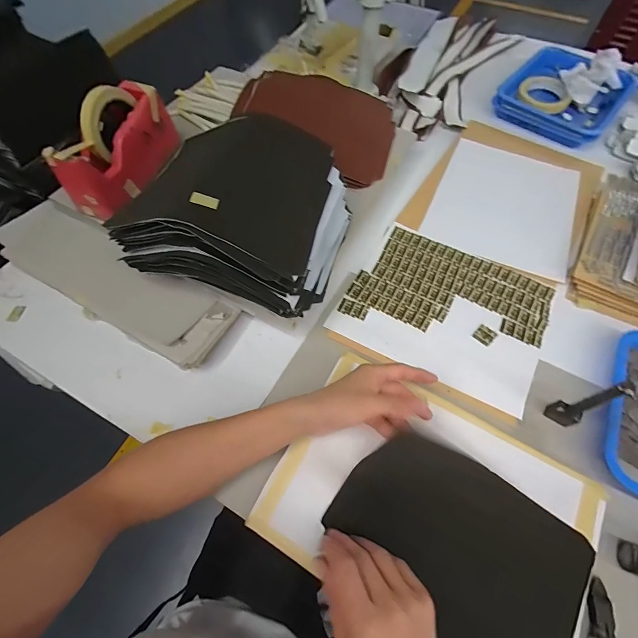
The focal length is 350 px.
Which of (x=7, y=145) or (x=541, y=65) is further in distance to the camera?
(x=541, y=65)

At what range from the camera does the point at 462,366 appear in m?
0.485

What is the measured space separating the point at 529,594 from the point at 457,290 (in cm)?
37.9

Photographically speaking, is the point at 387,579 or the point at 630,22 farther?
the point at 630,22

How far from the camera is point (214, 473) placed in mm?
367

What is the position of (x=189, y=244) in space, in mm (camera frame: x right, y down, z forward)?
(-141, -82, 383)

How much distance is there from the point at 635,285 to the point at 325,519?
532 millimetres

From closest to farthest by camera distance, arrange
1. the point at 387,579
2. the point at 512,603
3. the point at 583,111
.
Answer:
1. the point at 387,579
2. the point at 512,603
3. the point at 583,111

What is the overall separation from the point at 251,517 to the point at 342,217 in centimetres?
39.6

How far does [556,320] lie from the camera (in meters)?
0.510

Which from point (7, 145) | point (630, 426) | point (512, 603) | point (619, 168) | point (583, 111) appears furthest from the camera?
point (583, 111)

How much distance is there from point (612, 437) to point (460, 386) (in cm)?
17.1

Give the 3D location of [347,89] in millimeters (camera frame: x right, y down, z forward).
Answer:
(54, -436, 666)

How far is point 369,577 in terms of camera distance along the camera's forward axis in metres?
0.299

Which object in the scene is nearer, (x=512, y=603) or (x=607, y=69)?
(x=512, y=603)

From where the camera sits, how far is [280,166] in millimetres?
466

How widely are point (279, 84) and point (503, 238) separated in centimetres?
48.4

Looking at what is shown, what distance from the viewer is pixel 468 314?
20.46 inches

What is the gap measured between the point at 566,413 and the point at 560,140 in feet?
1.847

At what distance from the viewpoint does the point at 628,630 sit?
0.357 m

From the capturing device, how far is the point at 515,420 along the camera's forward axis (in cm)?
45.3

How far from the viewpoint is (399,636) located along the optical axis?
275mm

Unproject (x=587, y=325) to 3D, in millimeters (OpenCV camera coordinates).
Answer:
(381, 9, 498)
